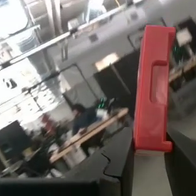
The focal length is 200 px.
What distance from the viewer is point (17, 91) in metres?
3.872

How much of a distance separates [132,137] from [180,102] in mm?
3915

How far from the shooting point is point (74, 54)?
400.4 centimetres

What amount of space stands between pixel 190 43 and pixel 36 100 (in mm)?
3123

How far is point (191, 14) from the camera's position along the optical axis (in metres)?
3.963

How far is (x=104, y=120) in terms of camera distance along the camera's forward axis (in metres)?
2.965

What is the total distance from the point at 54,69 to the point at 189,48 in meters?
2.599

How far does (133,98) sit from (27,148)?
6.722ft

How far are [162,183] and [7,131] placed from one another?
8.755ft

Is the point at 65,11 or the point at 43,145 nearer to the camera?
the point at 43,145

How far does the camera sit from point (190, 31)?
3.786m

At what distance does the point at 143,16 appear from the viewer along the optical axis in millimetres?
4044

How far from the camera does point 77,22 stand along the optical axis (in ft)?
13.195

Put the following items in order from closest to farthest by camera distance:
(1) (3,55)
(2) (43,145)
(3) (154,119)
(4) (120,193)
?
(4) (120,193)
(3) (154,119)
(2) (43,145)
(1) (3,55)

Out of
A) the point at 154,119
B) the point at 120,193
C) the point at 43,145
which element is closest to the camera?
the point at 120,193

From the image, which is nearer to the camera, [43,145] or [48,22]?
[43,145]

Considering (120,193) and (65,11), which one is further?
(65,11)

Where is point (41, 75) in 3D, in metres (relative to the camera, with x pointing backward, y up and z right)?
(-3.951, 0.411, -1.019)

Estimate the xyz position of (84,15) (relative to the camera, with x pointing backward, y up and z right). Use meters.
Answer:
(-4.034, 1.585, -0.236)

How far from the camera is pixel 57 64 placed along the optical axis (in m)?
3.979

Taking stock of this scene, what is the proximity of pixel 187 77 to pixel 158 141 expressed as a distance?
406.1 centimetres

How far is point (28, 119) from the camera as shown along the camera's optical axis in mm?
3806

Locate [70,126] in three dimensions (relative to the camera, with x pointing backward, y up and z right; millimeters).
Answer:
(-3403, -470, -429)
